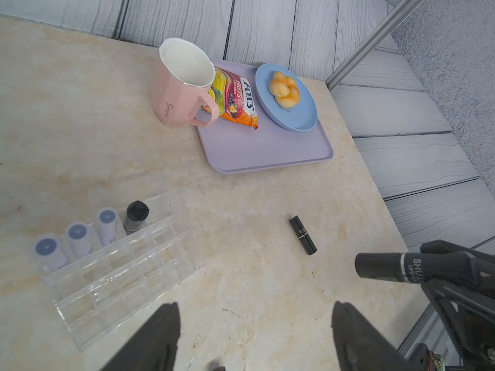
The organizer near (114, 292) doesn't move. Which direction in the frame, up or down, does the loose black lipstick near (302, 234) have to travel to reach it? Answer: down
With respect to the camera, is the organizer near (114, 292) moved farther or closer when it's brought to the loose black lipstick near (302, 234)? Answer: farther
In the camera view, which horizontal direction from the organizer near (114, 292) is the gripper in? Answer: right
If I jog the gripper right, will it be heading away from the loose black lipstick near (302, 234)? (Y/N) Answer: N
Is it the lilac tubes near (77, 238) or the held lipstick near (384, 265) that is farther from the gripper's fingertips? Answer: the lilac tubes
